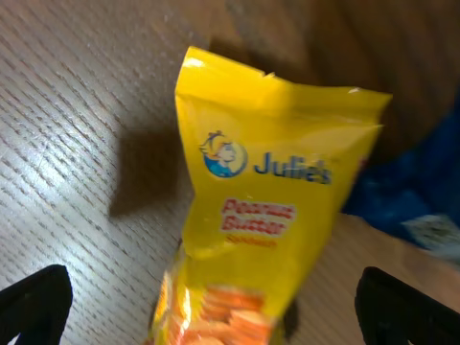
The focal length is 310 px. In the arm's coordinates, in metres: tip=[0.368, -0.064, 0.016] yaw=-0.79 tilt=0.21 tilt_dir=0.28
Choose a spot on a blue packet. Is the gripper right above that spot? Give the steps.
Blue packet: pixel (435, 197)
Spot straight below the gripper: (207, 283)
Offset right in the image ~ 0.066 m
Offset up in the image ~ 0.028 m
Image right, in the arm's axes = (cos(yaw), sin(yaw)) = (cos(-0.79), sin(-0.79)) = (0.704, -0.710)
Image up, in the arm's axes = (-sin(yaw), cos(yaw)) = (0.710, 0.704)
Move = offset right * image right + offset up * image up = 0.066 * (0.704, -0.710) + 0.028 * (0.710, 0.704) = (0.066, -0.027) m
Goal = tip + move = (0.368, -0.064) + (0.066, -0.027) = (0.434, -0.091) m
Distance to move = sqrt(0.066**2 + (-0.027)**2) = 0.071 m
Lined up (within 0.02 m)? 0.071 >= 0.02, so no
